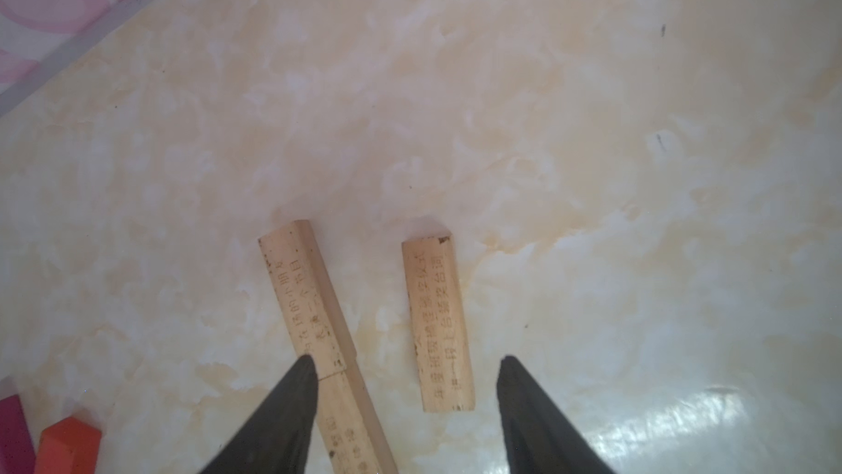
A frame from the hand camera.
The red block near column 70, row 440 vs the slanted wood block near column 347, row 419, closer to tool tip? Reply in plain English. Of the red block near column 70, row 440 and the slanted wood block near column 347, row 419, the one closer to the gripper's fingertips is the slanted wood block.
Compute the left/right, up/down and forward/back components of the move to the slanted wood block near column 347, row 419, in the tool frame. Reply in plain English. Measured from the fingertips in gripper coordinates, the slanted wood block near column 347, row 419 lies 2.9 cm to the left, 7.2 cm down and 2.6 cm forward.
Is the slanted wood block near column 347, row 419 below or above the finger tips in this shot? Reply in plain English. In the shot, the slanted wood block near column 347, row 419 is below the finger tips.
